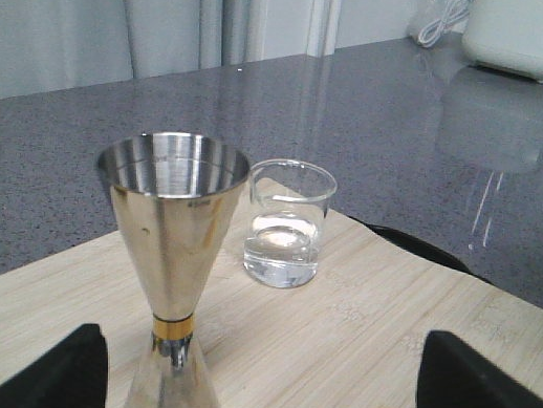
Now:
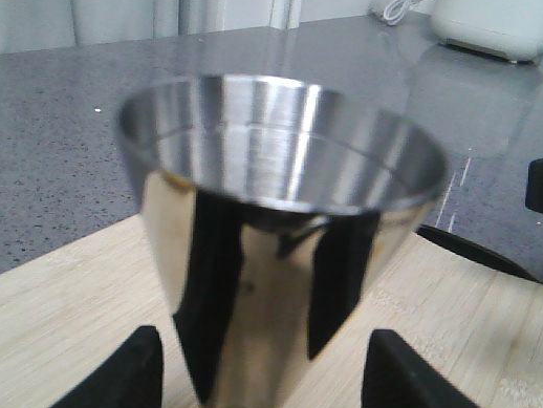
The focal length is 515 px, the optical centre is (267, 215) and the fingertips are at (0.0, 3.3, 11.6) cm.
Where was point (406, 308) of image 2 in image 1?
[347, 286]
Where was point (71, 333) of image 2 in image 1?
[103, 290]
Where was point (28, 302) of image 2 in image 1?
[76, 271]
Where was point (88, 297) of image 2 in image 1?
[117, 268]
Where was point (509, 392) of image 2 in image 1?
[407, 345]
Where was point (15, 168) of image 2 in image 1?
[77, 180]
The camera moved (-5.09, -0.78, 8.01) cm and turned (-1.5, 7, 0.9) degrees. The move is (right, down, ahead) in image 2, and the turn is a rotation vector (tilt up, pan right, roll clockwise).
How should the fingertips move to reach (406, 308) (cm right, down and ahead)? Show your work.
In image 1: (347, 286)
Lens distortion: small
With the camera's turn undone = (347, 286) rotated by (1.5, -7, -0.9) degrees = (284, 271)
Shift in x = 284 - 406 = -122 px
Pixels from centre = 284 - 267 = 17 px
Depth = (focal length * move right - pixels from centre * move ahead) / shift = (515 * (-5.09) - 17 * 8.01) / (-122) = (-2621.35 - 136.17) / (-122) = -2757.52 / (-122) = 22.6 cm
Right of the camera = (x - centre x) * depth / focal length = (406 - 267) * 22.6 / 515 = 6.1 cm
Down from the camera = (y - centre y) * depth / focal length = (308 - 215) * 22.6 / 515 = 4.1 cm
Offset = (right, down, depth) - fingertips = (6.1, 4.1, 22.6) - (0.0, 3.3, 11.6) = (6.1, 0.8, 11.0) cm
Between the fingers? no
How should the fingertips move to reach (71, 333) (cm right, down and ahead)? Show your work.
In image 1: (103, 290)
Lens distortion: small
With the camera's turn undone = (103, 290) rotated by (1.5, -7, -0.9) degrees = (32, 283)
Shift in y = 283 - 333 = -50 px
Pixels from centre = 283 - 215 = 68 px
Depth = (focal length * move down - pixels from centre * move ahead) / shift = (515 * (-0.78) - 68 * 8.01) / (-50) = (-401.7 - 544.68) / (-50) = -946.38 / (-50) = 18.9 cm
Right of the camera = (x - centre x) * depth / focal length = (71 - 267) * 18.9 / 515 = -7.2 cm
Down from the camera = (y - centre y) * depth / focal length = (333 - 215) * 18.9 / 515 = 4.3 cm
Offset = (right, down, depth) - fingertips = (-7.2, 4.3, 18.9) - (0.0, 3.3, 11.6) = (-7.2, 1.0, 7.3) cm
Between the fingers? no
